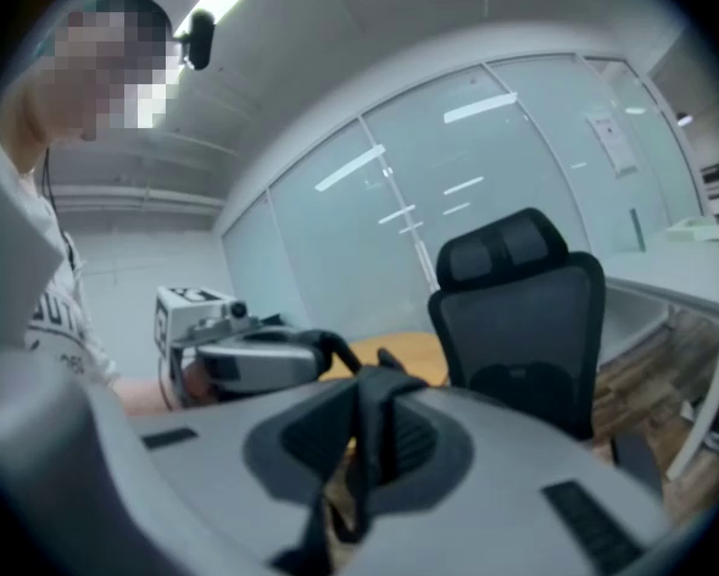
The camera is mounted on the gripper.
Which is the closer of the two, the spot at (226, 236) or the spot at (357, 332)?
The spot at (357, 332)
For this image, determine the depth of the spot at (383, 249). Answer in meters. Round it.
Approx. 1.2 metres
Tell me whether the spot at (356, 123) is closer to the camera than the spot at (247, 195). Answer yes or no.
Yes
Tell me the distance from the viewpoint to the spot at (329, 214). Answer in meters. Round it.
Approx. 1.3 metres
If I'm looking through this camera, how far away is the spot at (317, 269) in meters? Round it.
Approx. 1.5 metres
